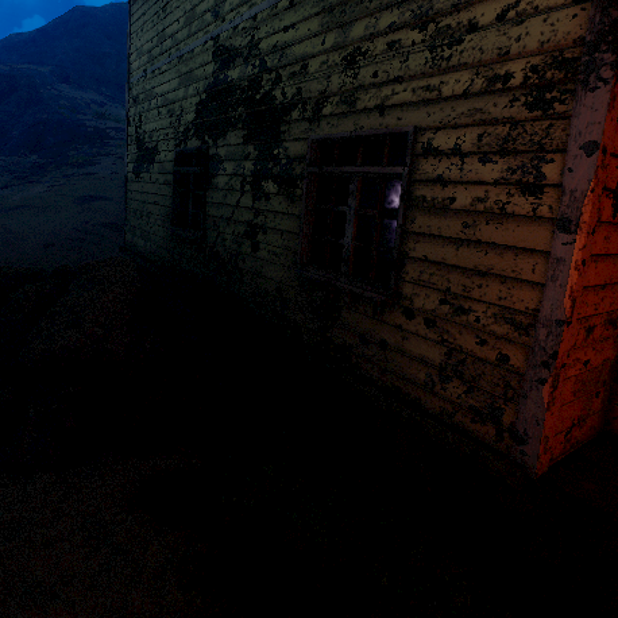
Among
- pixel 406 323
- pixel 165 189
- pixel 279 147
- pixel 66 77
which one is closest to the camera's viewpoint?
pixel 406 323

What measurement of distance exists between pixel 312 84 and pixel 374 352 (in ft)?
9.53

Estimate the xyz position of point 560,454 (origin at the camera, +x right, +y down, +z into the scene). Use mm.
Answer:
(1797, 1014, 3422)

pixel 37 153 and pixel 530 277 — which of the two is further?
pixel 37 153

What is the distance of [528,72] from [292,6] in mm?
3076

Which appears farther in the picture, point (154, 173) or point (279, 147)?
point (154, 173)

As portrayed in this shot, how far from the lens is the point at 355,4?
389cm

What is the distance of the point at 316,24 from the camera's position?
433 cm

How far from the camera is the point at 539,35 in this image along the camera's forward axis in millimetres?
2749

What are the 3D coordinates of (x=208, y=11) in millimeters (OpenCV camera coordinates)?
(-1566, -4654, 6149)

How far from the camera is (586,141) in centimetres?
264

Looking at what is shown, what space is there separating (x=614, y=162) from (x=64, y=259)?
13.9 m

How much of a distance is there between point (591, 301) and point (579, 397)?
730mm

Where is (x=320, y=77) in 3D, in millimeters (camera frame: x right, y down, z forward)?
(118, -2468, 4354)

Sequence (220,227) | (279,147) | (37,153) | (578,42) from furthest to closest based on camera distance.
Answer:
(37,153), (220,227), (279,147), (578,42)

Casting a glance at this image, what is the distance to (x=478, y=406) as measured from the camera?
3440 mm

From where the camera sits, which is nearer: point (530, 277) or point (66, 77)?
point (530, 277)

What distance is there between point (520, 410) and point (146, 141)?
8608 mm

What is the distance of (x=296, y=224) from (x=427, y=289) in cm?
188

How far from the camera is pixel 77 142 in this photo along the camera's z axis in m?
25.0

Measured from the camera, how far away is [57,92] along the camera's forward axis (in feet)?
97.9

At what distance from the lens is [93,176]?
794 inches

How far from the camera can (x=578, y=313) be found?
302 centimetres
